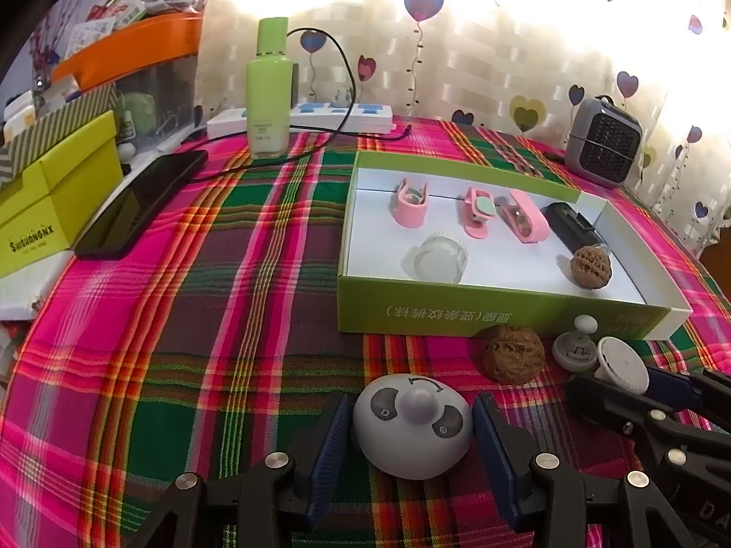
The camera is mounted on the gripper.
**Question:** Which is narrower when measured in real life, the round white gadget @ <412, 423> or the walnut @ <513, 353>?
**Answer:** the walnut

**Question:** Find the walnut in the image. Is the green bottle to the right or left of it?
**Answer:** left

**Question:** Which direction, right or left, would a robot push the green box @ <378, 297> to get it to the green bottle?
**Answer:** left

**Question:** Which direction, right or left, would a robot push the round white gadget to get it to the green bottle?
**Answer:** left

